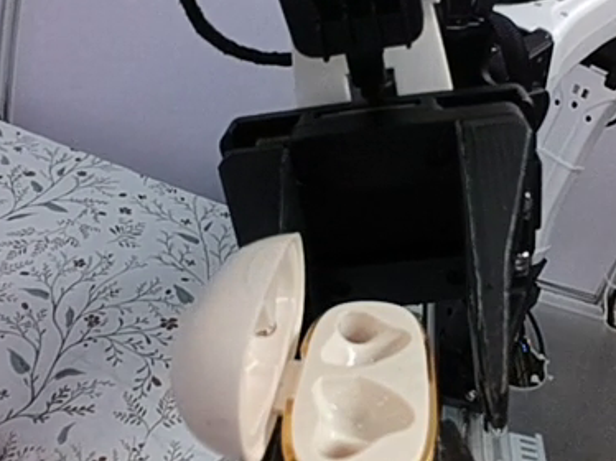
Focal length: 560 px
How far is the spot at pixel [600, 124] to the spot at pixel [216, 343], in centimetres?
Around 48.0 centimetres, point to point.
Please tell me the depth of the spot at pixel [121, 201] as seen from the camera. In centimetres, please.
Estimated at 70.1 centimetres.
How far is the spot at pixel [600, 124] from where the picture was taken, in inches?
Looks like 17.9 inches.
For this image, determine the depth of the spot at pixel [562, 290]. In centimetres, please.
I'd say 79.0 centimetres.
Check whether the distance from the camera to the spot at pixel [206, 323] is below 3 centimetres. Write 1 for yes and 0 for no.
0
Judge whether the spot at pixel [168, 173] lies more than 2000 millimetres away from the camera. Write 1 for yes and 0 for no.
0
